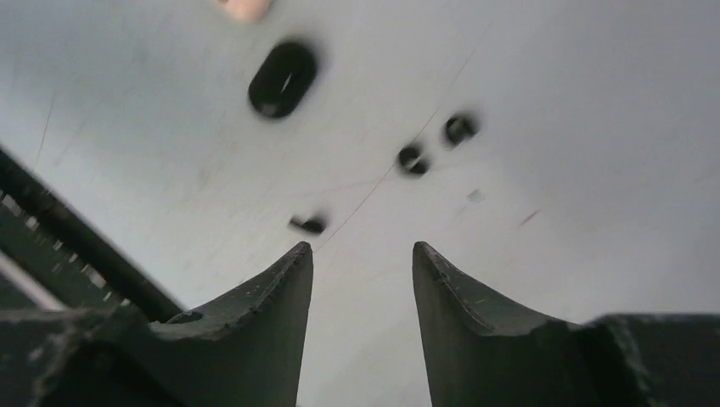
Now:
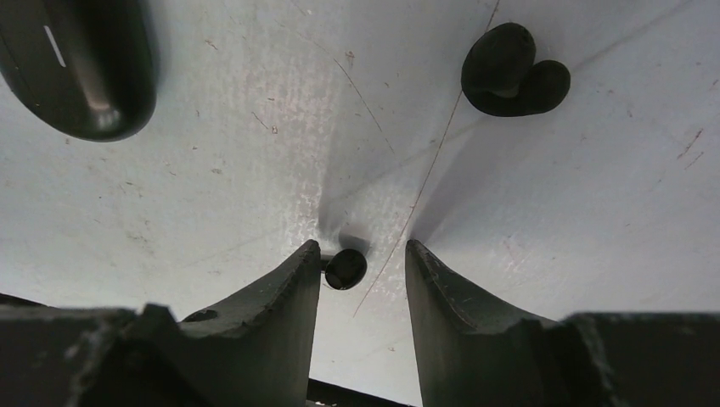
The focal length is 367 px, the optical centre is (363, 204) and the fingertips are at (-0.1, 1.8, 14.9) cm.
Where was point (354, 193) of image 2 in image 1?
[335, 190]
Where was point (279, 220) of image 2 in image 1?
[293, 191]
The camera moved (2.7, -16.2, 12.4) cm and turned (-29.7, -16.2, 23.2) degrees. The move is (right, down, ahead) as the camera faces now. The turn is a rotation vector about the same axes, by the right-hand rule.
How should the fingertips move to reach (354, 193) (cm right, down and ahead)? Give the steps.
In image 1: (335, 190)
Lens distortion: small
Without the rotation = (335, 190) rotated by (29.7, 16.2, -23.2) degrees = (395, -30)
Shift in y = -30 - 193 = -223 px
Pixels from centre = -30 - 204 = -234 px
Depth = (focal length * move down - pixels from centre * move ahead) / shift = (367 * (-16.2) - (-234) * 12.4) / (-223) = (-5945.4 - (-2901.6)) / (-223) = -3043.8 / (-223) = 13.6 cm
Right of the camera = (x - centre x) * depth / focal length = (354 - 363) * 13.6 / 367 = -0.3 cm
Down from the camera = (y - centre y) * depth / focal length = (193 - 204) * 13.6 / 367 = -0.4 cm
Offset = (right, down, depth) - fingertips = (-0.3, -0.4, 13.6) - (-0.1, 1.8, 14.9) = (-0.2, -2.2, -1.3) cm
Is that point where the fingertips would close? no
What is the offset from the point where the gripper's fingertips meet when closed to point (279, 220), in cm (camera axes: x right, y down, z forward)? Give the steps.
In image 1: (293, 191)
Lens distortion: small
Without the rotation = (293, 191) rotated by (29.7, 16.2, -23.2) degrees = (352, -3)
Shift in y = -3 - 220 = -223 px
Pixels from centre = -3 - 204 = -207 px
Depth = (focal length * move down - pixels from centre * move ahead) / shift = (367 * (-16.2) - (-207) * 12.4) / (-223) = (-5945.4 - (-2566.8)) / (-223) = -3378.6 / (-223) = 15.2 cm
Right of the camera = (x - centre x) * depth / focal length = (279 - 363) * 15.2 / 367 = -3.5 cm
Down from the camera = (y - centre y) * depth / focal length = (220 - 204) * 15.2 / 367 = 0.7 cm
Offset = (right, down, depth) - fingertips = (-3.5, 0.7, 15.2) - (-0.1, 1.8, 14.9) = (-3.4, -1.1, 0.3) cm
Is that point where the fingertips would close? maybe
